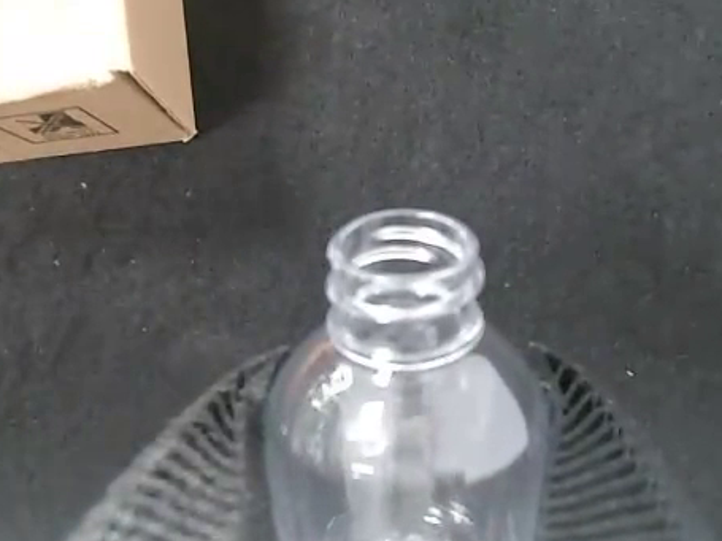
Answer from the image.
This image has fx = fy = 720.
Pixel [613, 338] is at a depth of 8 inches.
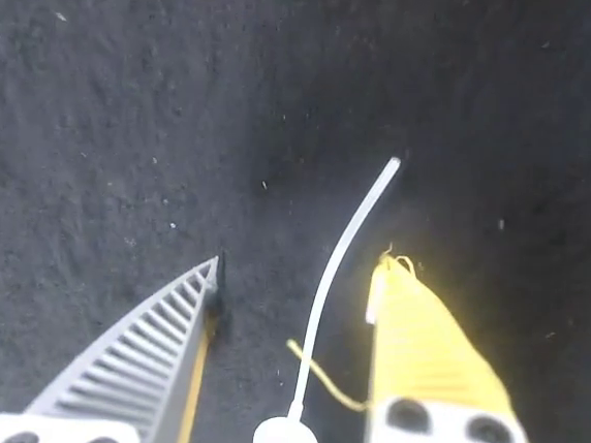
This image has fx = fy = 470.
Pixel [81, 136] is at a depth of 6 inches.
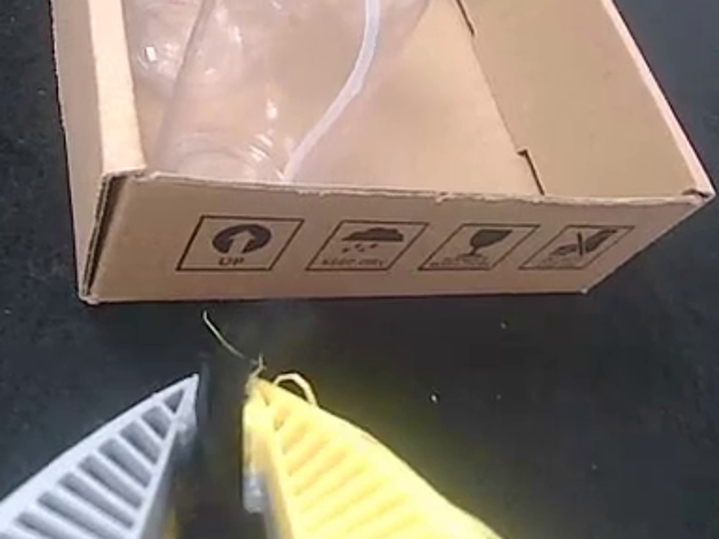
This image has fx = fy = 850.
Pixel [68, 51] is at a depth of 8 inches.
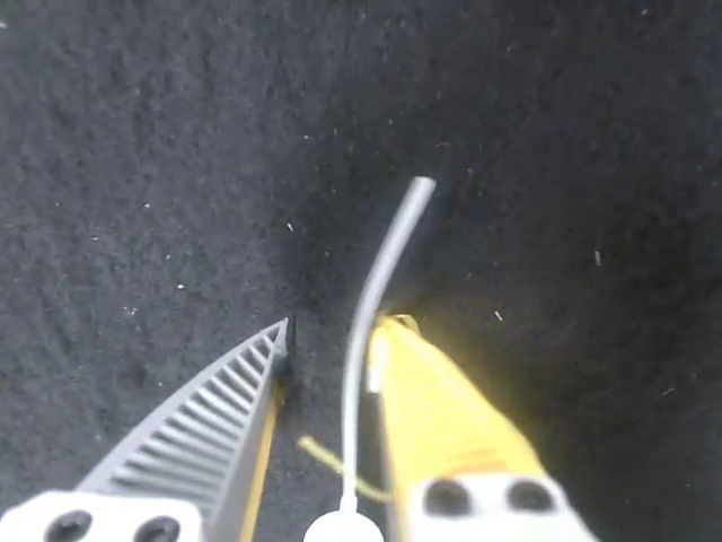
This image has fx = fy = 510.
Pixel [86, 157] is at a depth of 5 inches.
